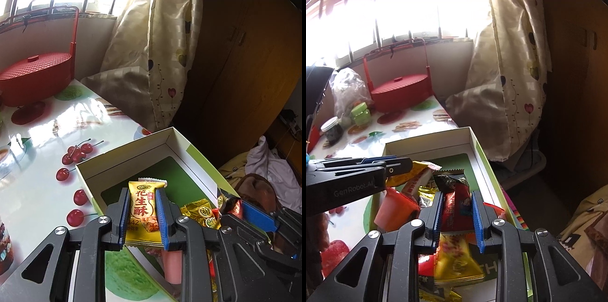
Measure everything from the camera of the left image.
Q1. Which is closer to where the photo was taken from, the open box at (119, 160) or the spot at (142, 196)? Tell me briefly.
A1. The spot at (142, 196), it seems.

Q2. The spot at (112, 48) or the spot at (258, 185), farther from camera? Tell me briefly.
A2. I'd go with the spot at (258, 185).

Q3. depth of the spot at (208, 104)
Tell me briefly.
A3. Approximately 75.8 cm.

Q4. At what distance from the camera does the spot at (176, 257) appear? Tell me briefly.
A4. Roughly 8.8 cm from the viewpoint.

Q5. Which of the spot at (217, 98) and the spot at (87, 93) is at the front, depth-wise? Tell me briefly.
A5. It looks like the spot at (87, 93) is nearer.

